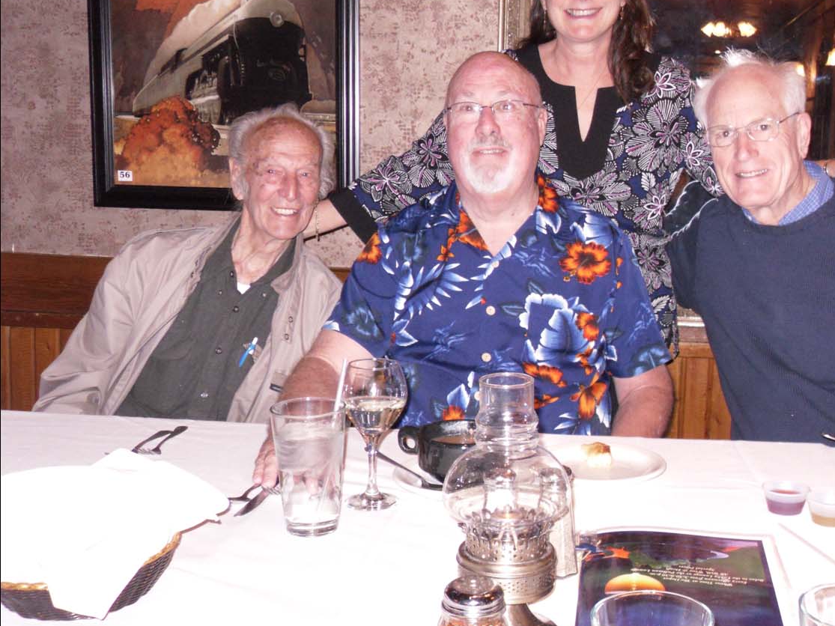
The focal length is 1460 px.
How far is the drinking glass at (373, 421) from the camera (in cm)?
183.5
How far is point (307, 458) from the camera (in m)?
1.692
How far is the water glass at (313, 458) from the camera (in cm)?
173.6
